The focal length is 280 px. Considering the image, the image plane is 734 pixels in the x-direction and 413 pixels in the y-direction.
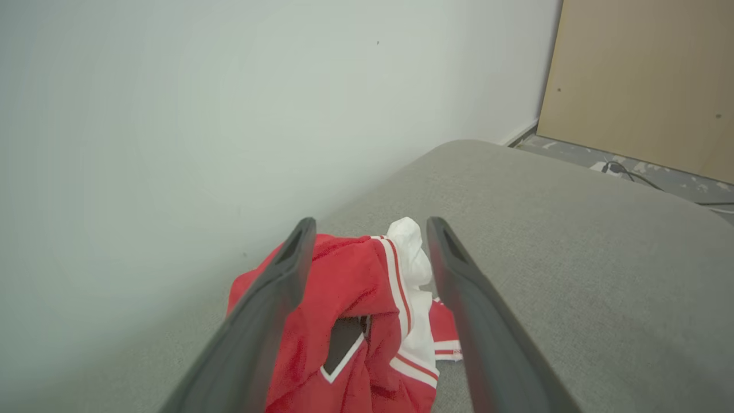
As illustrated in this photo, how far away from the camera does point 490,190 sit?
45.7cm

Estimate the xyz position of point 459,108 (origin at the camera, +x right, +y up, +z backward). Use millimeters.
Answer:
(278, 342, -853)

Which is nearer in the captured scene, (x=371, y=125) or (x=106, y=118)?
(x=106, y=118)

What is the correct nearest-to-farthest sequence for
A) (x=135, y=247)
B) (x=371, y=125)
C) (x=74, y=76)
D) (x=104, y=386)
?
(x=104, y=386)
(x=74, y=76)
(x=135, y=247)
(x=371, y=125)

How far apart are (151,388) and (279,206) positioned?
0.370 m

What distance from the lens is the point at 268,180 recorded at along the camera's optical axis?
539 millimetres

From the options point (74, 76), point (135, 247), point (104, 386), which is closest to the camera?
point (104, 386)

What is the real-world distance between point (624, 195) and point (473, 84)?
587mm

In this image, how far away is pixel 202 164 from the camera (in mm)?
451

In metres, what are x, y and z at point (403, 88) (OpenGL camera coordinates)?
(0.085, 0.321, -0.675)

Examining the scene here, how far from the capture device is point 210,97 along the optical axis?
0.423 meters

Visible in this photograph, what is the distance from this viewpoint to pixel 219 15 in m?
0.391

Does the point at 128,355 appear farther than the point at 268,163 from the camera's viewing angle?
No

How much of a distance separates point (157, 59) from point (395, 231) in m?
0.408

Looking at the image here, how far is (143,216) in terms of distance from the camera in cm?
42.1

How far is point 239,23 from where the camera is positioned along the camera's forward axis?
0.411m

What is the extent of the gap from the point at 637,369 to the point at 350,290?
0.280 m

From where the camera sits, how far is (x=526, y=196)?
433 mm

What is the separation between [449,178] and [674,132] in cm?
92.4

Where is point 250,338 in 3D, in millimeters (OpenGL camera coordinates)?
(-28, -28, -65)

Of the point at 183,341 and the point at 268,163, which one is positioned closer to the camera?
the point at 183,341

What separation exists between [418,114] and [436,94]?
0.083 meters

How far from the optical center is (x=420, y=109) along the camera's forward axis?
0.741 meters
